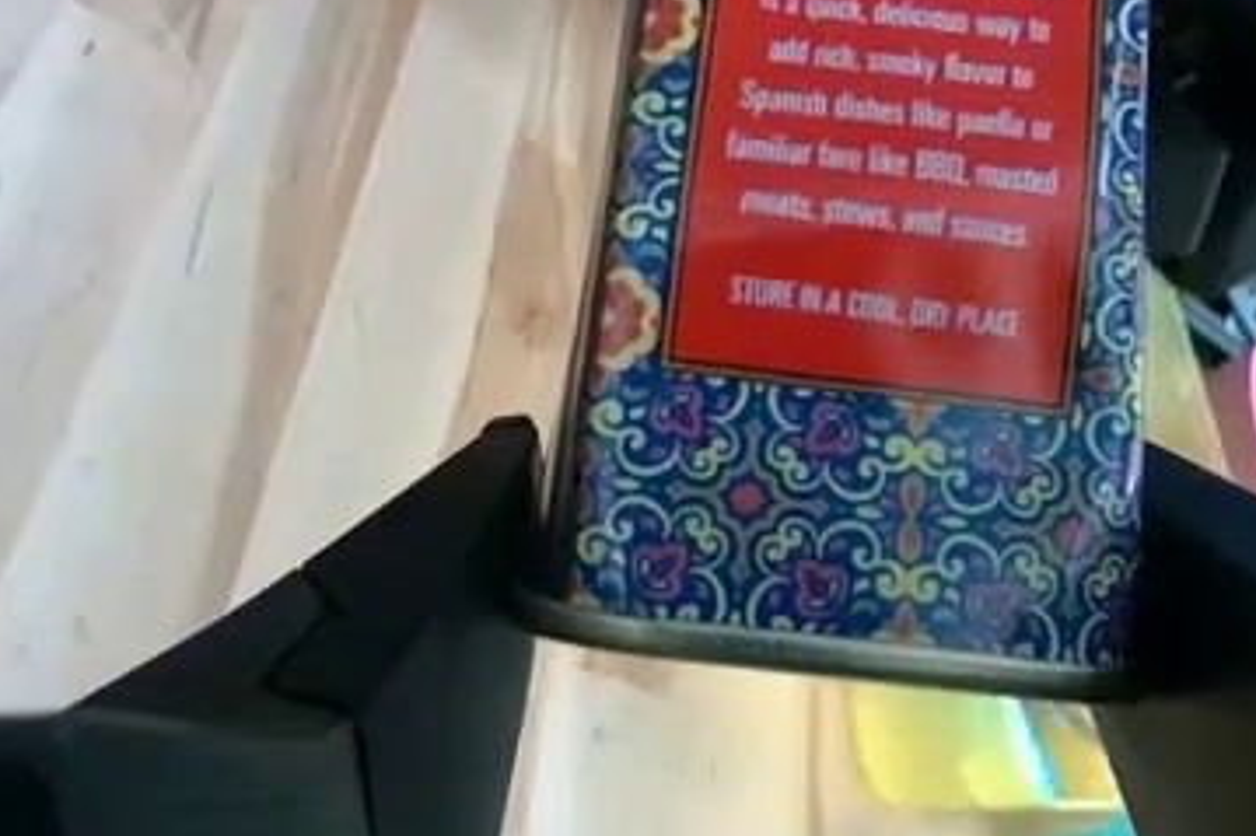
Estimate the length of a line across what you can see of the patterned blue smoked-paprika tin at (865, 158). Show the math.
Actual span ~ 3.8 cm
Opposite edges: (616, 132), (1141, 188)
Span in pixels = sqrt((1141 - 616)**2 + (188 - 132)**2) = 528 px
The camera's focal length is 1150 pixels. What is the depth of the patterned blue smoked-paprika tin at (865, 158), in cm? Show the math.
Depth = focal length * actual span / span in pixels = 1150 * 3.8 / 528 = 8.3 cm
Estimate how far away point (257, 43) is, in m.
0.33
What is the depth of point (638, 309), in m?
0.08
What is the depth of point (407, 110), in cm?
35.7
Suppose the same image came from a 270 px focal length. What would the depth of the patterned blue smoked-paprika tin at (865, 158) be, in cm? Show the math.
Depth = focal length * actual span / span in pixels = 270 * 3.8 / 528 = 1.9 cm
